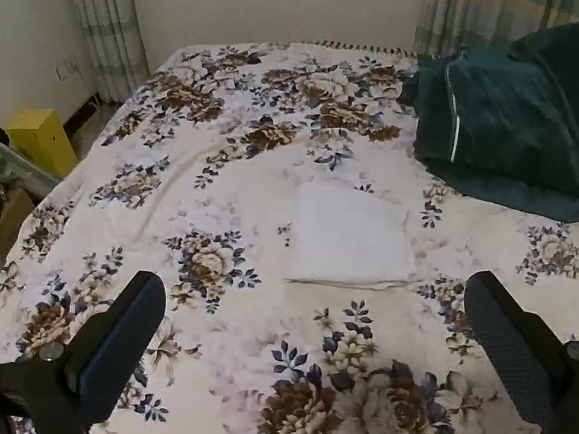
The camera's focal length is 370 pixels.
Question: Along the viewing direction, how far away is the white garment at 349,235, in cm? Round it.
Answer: around 81 centimeters

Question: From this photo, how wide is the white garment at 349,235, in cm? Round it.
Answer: around 28 centimeters

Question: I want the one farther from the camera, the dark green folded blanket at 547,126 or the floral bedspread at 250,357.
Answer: the dark green folded blanket

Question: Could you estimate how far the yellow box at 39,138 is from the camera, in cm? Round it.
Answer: around 134 centimeters

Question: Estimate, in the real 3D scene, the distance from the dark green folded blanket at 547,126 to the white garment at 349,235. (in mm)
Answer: around 617 millimeters

